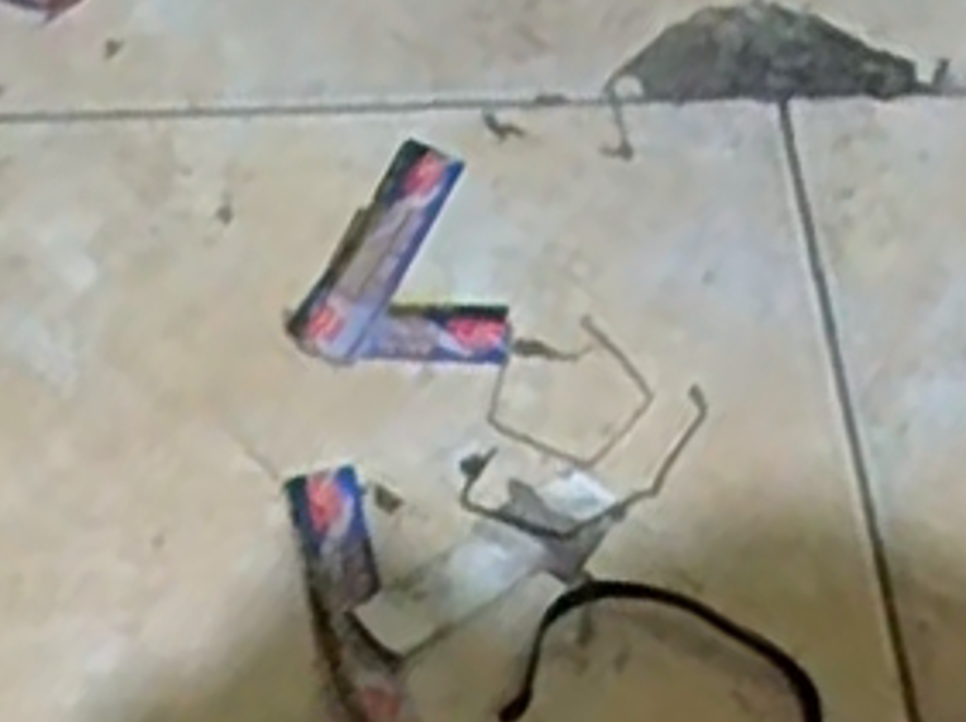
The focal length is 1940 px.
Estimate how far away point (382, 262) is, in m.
0.684
